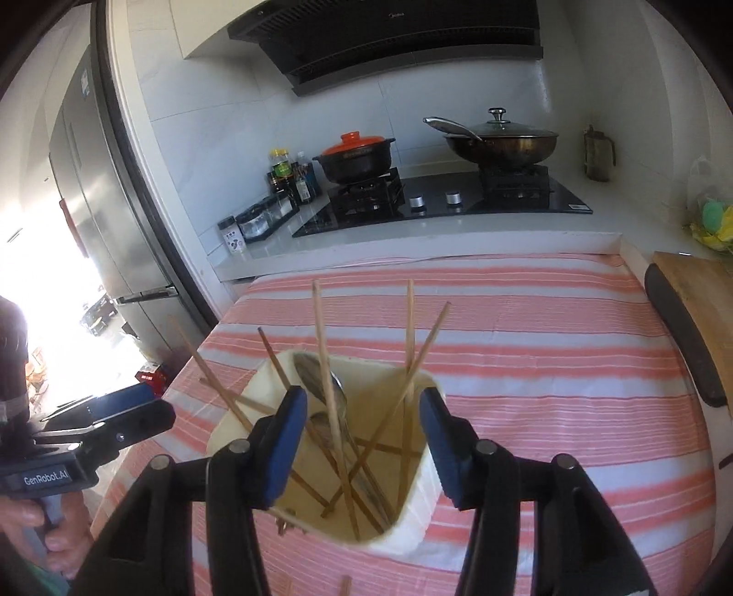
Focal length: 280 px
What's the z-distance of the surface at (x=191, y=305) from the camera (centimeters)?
78.8 cm, roughly.
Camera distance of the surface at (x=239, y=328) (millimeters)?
The surface at (x=239, y=328) sits about 538 mm away.
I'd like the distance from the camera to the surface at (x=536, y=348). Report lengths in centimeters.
It's about 30.8 cm away.
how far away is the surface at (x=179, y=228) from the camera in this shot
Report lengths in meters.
It's roughly 0.622 m from the lens.
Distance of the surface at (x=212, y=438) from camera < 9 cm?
No
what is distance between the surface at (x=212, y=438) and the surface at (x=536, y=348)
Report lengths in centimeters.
Estimated: 36.8 cm.
